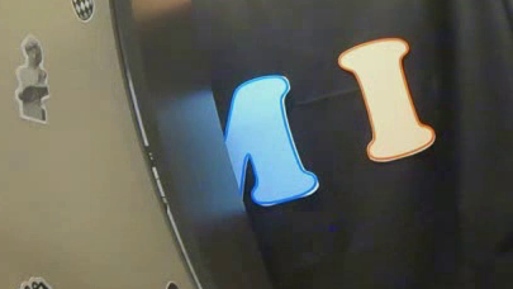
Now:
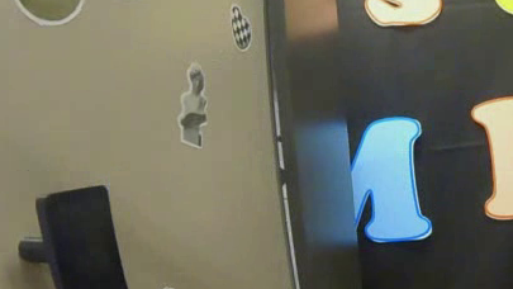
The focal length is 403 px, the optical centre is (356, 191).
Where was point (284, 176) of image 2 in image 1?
[151, 154]
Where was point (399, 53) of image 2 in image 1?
[258, 14]
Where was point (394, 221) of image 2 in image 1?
[279, 181]
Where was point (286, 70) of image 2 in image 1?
[138, 42]
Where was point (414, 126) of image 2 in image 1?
[282, 82]
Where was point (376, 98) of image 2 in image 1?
[239, 60]
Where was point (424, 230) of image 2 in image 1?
[311, 185]
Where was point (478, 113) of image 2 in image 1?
[345, 60]
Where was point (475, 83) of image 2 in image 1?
[339, 32]
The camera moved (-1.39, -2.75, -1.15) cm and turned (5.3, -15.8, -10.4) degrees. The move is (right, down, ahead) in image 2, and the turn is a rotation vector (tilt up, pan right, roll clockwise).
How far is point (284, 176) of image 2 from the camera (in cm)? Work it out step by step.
Same point in image 1: (151, 154)
Lens distortion: too large to triangulate
Depth by eye: about 42.6 cm
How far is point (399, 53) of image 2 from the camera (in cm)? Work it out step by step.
Same point in image 1: (258, 14)
Lens distortion: too large to triangulate
Depth by eye: about 90.6 cm
